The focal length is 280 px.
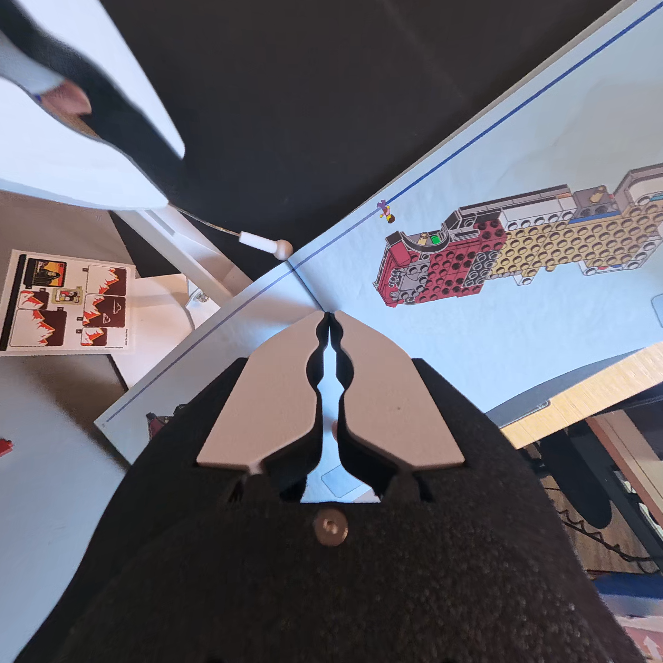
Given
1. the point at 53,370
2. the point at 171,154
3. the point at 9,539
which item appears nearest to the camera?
the point at 171,154

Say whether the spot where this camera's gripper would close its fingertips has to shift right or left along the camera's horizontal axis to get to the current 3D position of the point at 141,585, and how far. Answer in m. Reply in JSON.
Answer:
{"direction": "left", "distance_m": 0.029}

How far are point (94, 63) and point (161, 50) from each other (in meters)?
0.056

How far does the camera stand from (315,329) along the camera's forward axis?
0.111 meters

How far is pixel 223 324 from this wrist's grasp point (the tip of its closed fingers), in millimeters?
54

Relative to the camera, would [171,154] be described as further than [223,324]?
No

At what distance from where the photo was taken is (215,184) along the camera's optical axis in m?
0.136

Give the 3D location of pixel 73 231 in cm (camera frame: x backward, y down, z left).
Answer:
(-26.9, -9.6, 24.9)

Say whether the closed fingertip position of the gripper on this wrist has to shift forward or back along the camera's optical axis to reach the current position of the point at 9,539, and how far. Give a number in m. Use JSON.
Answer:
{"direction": "forward", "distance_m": 0.019}

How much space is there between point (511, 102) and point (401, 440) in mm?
131

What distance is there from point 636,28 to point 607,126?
2.8 centimetres

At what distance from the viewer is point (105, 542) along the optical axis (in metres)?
0.051

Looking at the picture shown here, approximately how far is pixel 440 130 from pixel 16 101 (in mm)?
133

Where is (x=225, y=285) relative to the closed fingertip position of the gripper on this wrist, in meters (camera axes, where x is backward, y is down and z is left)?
(0.000, -0.016, 0.055)

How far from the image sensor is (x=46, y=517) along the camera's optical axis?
0.577ft

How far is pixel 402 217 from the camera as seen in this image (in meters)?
0.127

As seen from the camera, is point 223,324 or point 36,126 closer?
point 36,126

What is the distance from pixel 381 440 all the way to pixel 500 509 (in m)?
0.026

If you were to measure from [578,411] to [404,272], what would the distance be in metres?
0.127

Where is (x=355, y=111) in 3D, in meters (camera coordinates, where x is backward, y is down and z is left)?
(-0.116, -0.092, -0.010)

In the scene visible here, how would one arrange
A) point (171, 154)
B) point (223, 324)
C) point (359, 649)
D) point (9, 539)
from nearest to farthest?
point (359, 649), point (171, 154), point (223, 324), point (9, 539)

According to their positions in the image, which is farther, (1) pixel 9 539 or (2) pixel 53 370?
(2) pixel 53 370

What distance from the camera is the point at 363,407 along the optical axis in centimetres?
7.7

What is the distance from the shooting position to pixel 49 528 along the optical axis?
0.174 metres

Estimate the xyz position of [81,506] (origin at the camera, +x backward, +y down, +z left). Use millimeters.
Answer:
(-187, 118, 168)

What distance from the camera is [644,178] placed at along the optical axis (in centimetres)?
10.6

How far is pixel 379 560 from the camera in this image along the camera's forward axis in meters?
0.045
